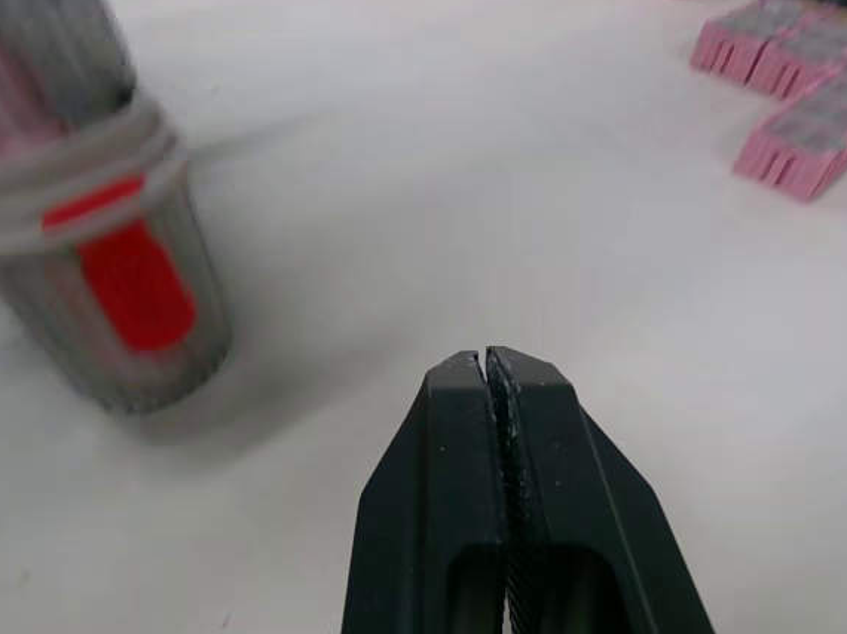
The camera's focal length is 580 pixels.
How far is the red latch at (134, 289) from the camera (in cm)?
11.9
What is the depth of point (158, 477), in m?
0.14
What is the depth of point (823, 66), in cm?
27.7
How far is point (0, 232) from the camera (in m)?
0.10
